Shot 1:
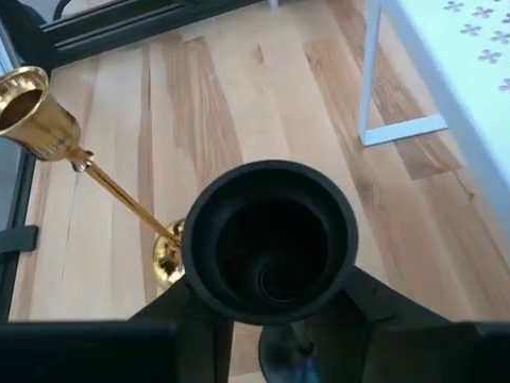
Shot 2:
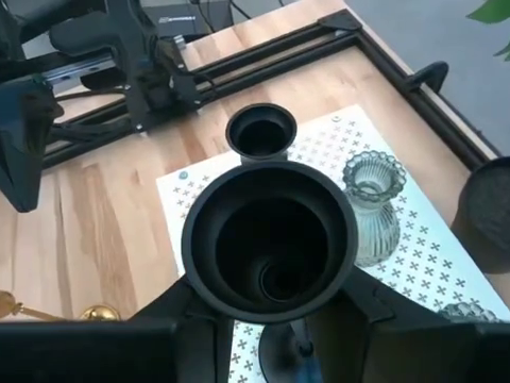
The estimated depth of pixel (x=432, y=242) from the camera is 291 mm.
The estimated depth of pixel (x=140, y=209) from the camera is 525 mm.
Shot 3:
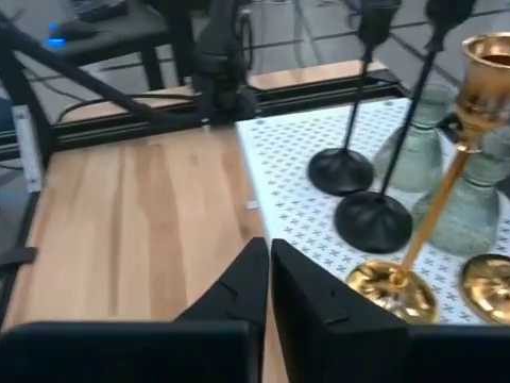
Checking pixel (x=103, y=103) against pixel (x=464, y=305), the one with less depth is pixel (x=464, y=305).
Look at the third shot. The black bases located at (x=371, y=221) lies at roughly 296 mm from the camera.
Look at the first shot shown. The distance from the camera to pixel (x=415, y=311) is 62 mm.
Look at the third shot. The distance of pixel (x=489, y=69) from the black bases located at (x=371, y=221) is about 181 mm.
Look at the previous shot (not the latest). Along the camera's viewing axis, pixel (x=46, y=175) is 584 mm out.
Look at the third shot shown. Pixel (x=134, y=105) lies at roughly 643 mm from the camera.
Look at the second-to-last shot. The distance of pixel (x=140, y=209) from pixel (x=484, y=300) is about 439 mm.
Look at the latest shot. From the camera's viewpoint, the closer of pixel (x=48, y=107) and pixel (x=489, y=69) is pixel (x=489, y=69).
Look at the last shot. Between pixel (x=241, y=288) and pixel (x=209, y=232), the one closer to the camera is pixel (x=241, y=288).
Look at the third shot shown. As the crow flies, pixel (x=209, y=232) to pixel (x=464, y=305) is 339 mm.
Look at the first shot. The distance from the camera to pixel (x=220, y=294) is 69 mm.
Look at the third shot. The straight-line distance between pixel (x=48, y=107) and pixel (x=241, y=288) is 711 mm.
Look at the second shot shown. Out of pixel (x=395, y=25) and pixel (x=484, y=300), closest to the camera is pixel (x=484, y=300).
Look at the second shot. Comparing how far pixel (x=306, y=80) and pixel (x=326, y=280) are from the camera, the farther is pixel (x=306, y=80).
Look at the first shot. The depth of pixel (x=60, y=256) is 314 mm.
